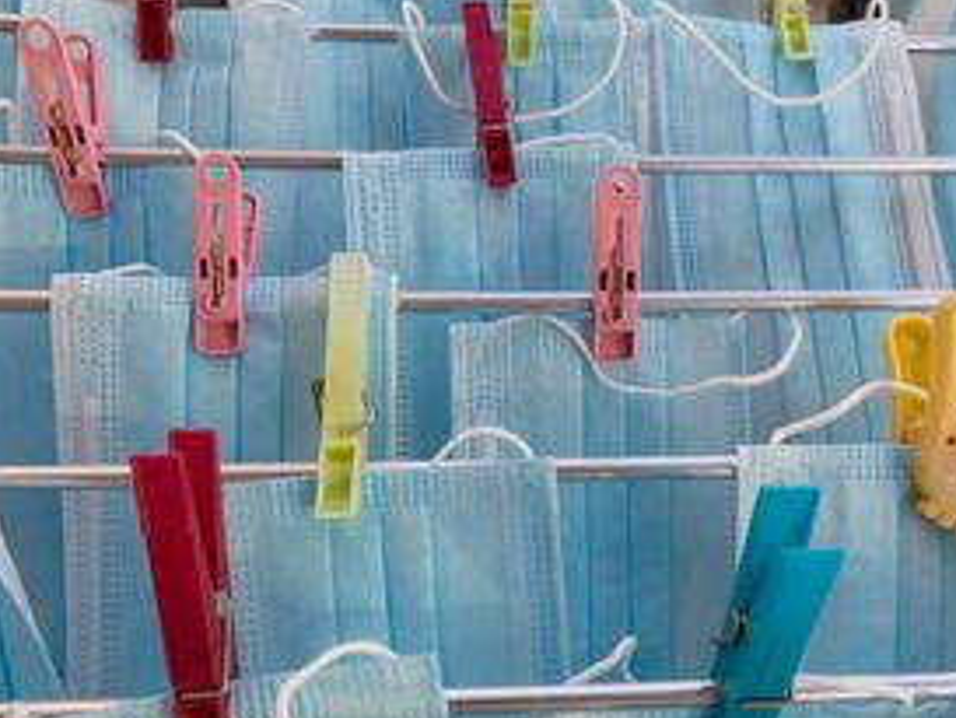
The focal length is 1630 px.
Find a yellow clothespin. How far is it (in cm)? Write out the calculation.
Location: (344, 390)
Endpoints: (337, 516), (351, 253)
Apparent span = √((351 − 337)² + (516 − 253)²) = 263 px
Real span ≈ 7.0 cm
Depth = focal length × real span / apparent span = 1630 × 7.0 / 263 = 43.4 cm
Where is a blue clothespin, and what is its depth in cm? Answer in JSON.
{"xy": [768, 625], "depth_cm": 36.6}
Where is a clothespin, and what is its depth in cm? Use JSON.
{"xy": [194, 597], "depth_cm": 34.3}
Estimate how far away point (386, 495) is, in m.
0.429
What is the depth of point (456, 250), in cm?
51.5
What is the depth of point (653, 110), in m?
0.571
